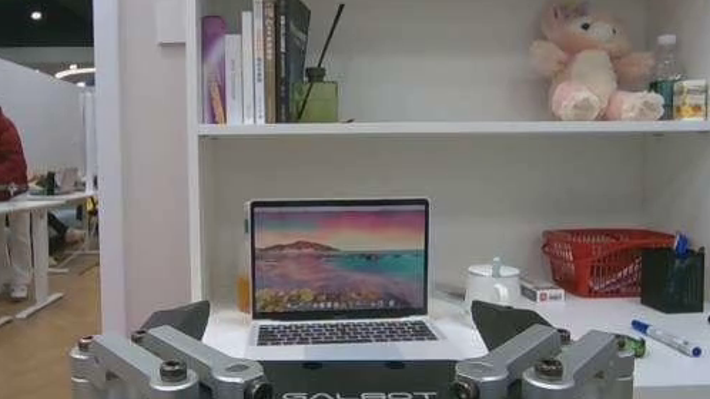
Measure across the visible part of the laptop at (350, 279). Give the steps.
Physical span: about 30.0 cm
Edges: (251, 279), (428, 279)
Apparent span = 428 - 251 = 177 px
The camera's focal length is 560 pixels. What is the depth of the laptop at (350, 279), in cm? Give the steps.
Depth = focal length * physical span / apparent span = 560 * 30.0 / 177 = 94.9 cm
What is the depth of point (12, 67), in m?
5.655
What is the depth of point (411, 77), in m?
1.245
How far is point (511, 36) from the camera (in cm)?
124.7
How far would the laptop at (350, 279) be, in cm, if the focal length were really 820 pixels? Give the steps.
Depth = focal length * physical span / apparent span = 820 * 30.0 / 177 = 139.0 cm
